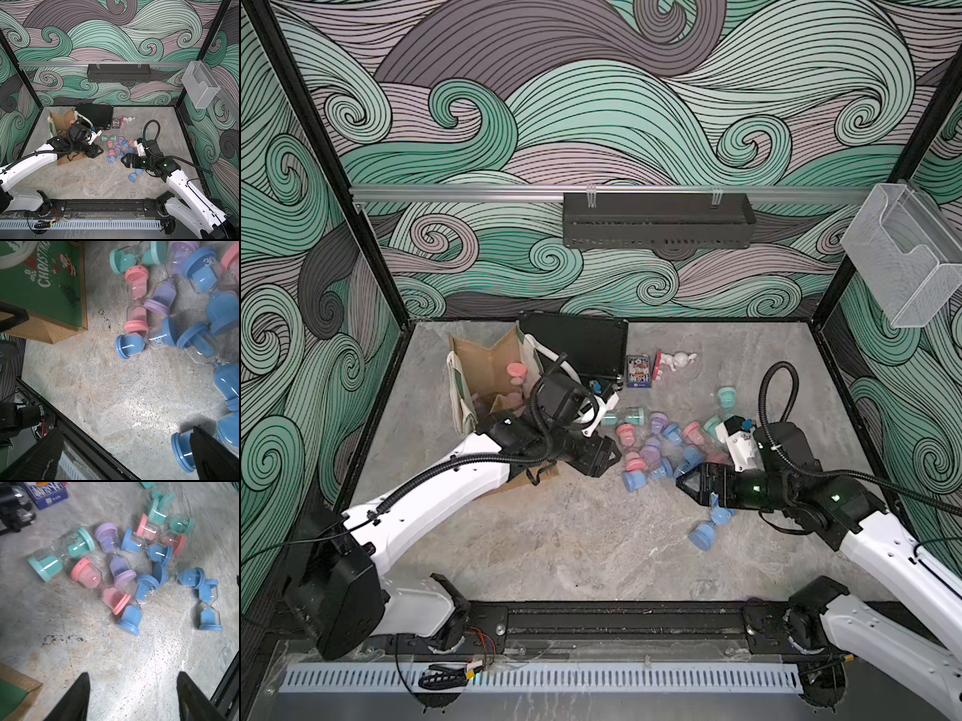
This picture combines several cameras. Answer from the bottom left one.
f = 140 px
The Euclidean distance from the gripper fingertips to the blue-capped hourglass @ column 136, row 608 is 6.5 in.
